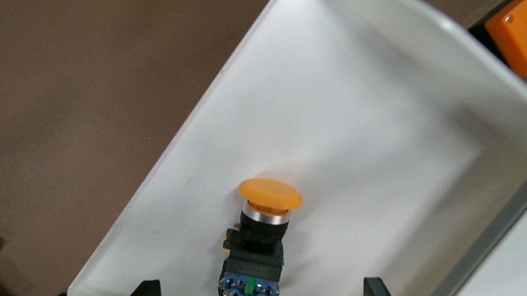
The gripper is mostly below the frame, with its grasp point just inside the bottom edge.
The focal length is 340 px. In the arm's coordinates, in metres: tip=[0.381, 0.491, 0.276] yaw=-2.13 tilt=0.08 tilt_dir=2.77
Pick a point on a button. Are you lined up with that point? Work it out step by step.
Button: at (258, 243)
Spot straight below the gripper: (265, 249)
Gap right in the image ~ -0.004 m
Gap up in the image ~ 0.003 m
Image right, in the arm's axes = (cos(yaw), sin(yaw)) = (cos(-2.13), sin(-2.13)) = (-0.531, -0.848)
Image up, in the arm's axes = (-sin(yaw), cos(yaw)) = (0.848, -0.531)
Move = gap right * image right + gap up * image up = -0.004 * (-0.531, -0.848) + 0.003 * (0.848, -0.531) = (0.005, 0.002) m
Target = tip + move = (0.381, 0.491) + (0.005, 0.002) = (0.386, 0.493) m
Length of the move = sqrt(0.005**2 + 0.002**2) = 0.005 m
Lined up (within 0.02 m)? 0.005 < 0.02, so yes
